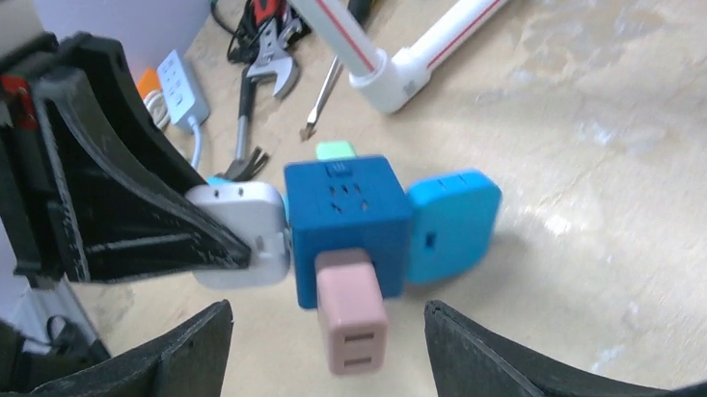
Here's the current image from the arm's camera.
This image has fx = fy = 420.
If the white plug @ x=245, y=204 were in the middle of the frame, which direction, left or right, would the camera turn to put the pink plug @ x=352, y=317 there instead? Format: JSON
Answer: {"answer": "right"}
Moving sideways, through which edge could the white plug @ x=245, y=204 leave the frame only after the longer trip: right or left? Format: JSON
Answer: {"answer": "right"}
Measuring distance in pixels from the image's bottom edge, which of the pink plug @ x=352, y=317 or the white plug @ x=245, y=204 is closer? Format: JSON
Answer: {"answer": "the pink plug"}
